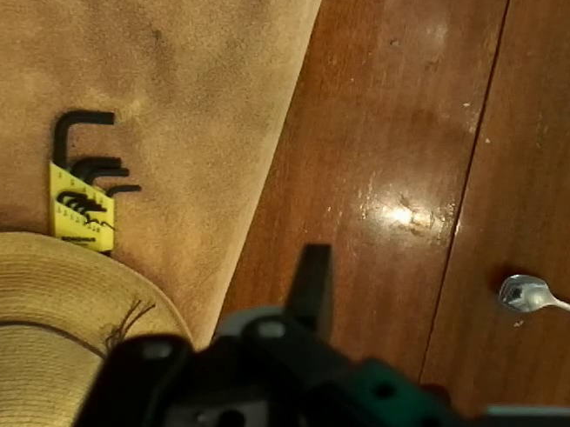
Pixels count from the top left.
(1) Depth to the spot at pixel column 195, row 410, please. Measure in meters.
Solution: It's 0.112 meters away.
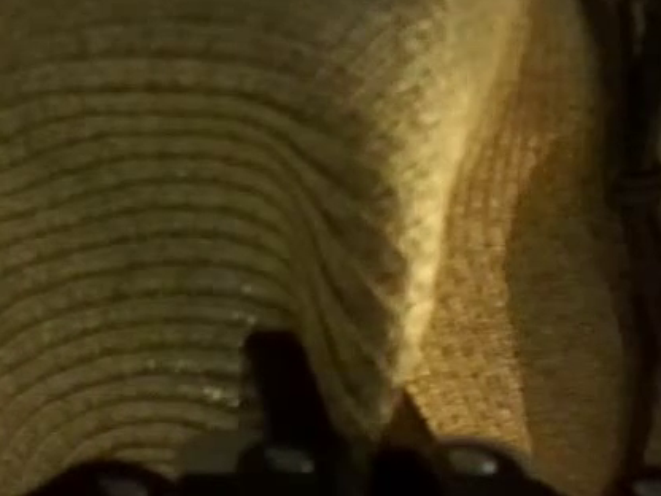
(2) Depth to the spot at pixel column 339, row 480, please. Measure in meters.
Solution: It's 0.126 meters away.
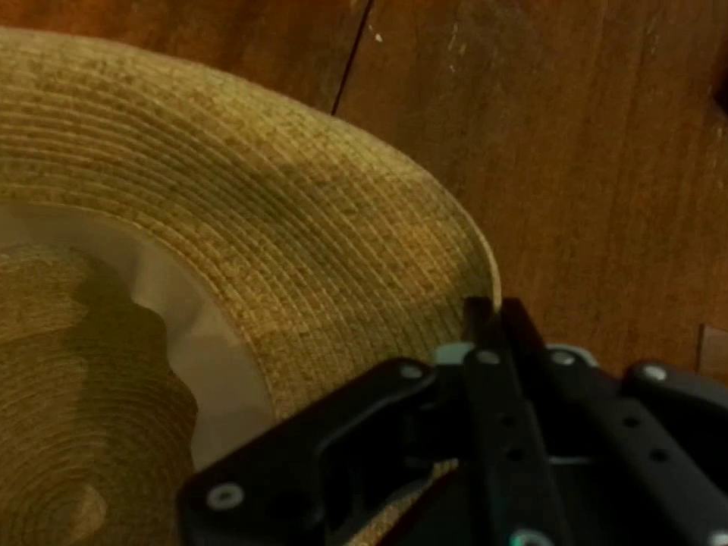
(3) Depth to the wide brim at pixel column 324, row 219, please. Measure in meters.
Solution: It's 0.185 meters away.
